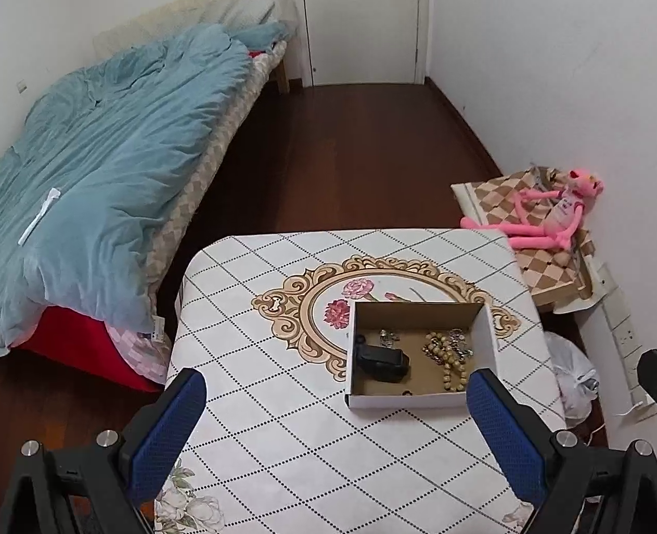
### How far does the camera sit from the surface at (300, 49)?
It's 191.1 cm away.

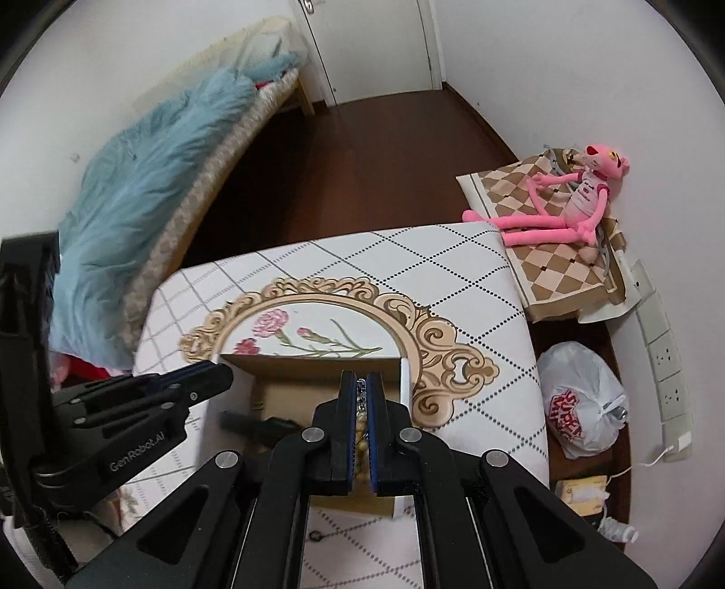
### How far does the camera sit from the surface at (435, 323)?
It's 28.4 cm away.

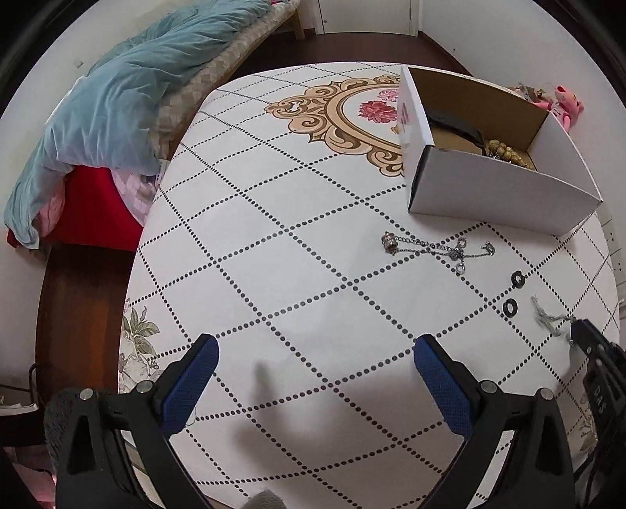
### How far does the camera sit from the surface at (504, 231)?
It's 15.4 cm away.

